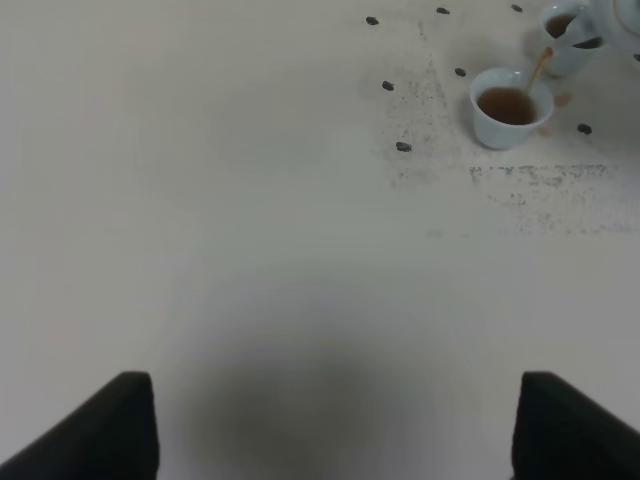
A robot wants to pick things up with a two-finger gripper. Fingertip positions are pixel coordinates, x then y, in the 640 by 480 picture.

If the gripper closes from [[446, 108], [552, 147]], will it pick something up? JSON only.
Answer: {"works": true}

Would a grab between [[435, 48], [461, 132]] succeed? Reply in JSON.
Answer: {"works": false, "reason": "finger_hits_object"}

